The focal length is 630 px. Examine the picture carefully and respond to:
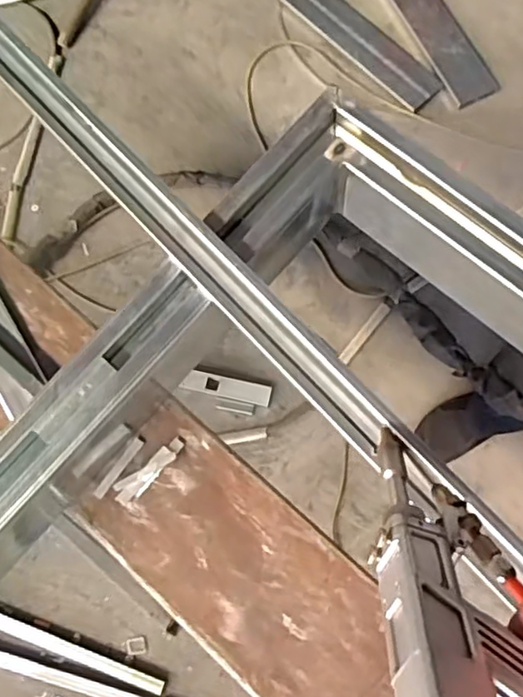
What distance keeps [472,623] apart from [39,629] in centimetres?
109.6

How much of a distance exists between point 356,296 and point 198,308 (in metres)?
0.822

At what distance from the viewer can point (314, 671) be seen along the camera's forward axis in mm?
548

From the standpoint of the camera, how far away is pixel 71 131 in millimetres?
571

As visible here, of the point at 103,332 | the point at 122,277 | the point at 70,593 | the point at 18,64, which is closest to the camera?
the point at 103,332

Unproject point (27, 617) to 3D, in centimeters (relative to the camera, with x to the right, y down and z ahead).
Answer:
(-45.1, 51.8, 120.1)

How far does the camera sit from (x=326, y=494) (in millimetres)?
1241

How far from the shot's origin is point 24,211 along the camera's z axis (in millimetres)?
1429

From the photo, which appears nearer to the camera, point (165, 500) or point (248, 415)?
point (165, 500)

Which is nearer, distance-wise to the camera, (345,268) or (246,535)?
(246,535)

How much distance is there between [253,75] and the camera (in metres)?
1.476

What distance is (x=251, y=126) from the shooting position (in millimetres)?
1426

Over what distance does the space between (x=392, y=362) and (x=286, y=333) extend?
32.45 inches

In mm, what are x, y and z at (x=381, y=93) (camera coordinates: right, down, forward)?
(272, -576, 1418)

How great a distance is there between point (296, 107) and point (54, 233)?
23.96 inches

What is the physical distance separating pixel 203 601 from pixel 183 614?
0.021m

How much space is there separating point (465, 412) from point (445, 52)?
0.823 metres

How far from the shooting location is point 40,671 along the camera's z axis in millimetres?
1174

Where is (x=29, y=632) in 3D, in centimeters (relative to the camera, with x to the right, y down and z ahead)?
(-44.1, 54.0, 118.6)

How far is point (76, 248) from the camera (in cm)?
137.5

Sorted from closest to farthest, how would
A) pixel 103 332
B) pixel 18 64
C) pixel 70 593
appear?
pixel 103 332 < pixel 18 64 < pixel 70 593

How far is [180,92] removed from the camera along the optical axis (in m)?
1.479

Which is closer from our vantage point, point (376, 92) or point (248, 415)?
point (248, 415)
